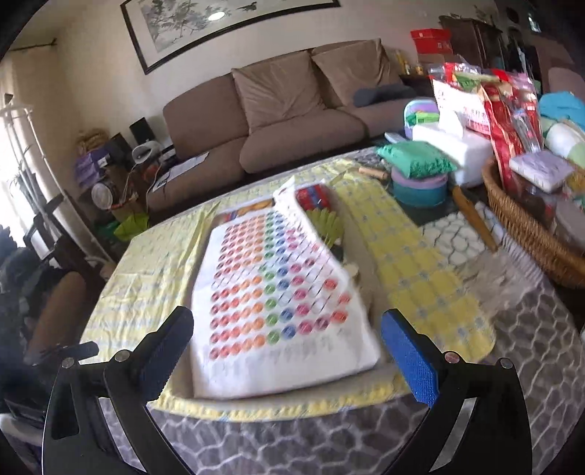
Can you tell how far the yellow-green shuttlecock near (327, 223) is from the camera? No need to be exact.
27cm
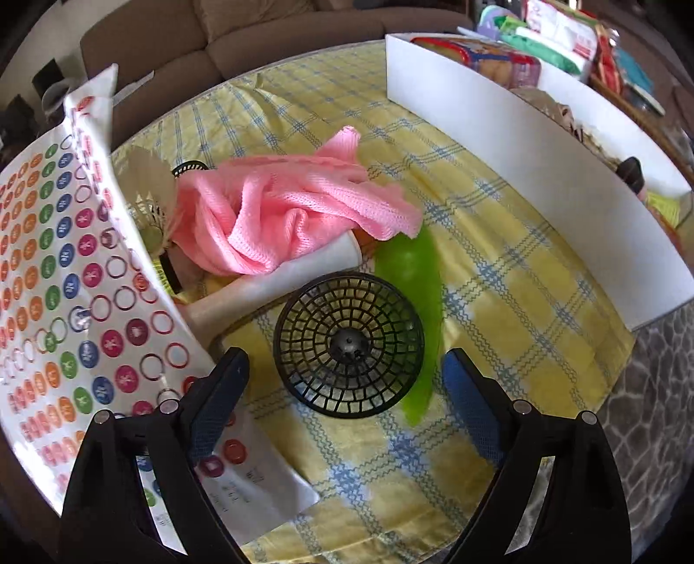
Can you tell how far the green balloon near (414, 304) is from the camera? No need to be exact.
13cm
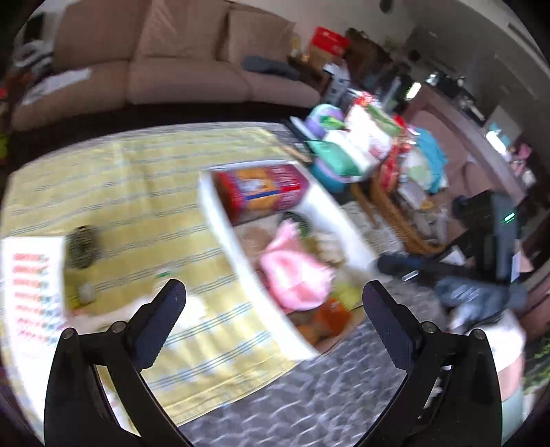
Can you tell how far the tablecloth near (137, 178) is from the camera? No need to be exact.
33cm
